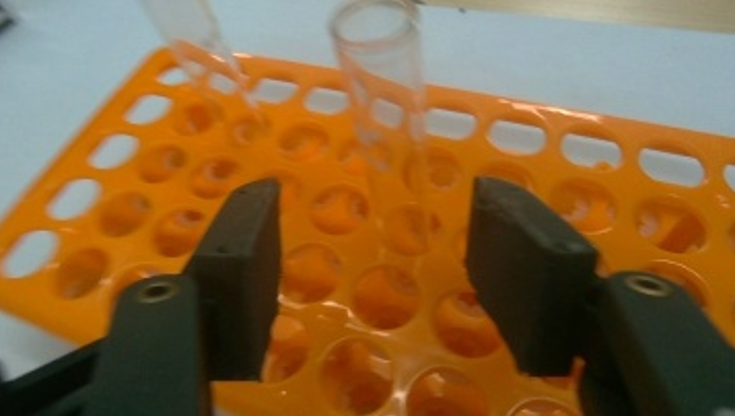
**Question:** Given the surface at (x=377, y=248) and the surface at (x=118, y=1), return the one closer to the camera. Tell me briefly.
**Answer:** Closer: the surface at (x=377, y=248)

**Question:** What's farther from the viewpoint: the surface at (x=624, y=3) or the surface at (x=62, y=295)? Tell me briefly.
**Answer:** The farther one is the surface at (x=624, y=3).

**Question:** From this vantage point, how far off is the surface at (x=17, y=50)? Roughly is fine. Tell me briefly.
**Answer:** About 28 cm from the camera.

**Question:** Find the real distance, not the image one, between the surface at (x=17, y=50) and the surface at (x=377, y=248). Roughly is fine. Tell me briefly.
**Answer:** They're about 30 cm apart.

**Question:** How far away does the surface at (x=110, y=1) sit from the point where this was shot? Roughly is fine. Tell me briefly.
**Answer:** 31 cm from the camera.

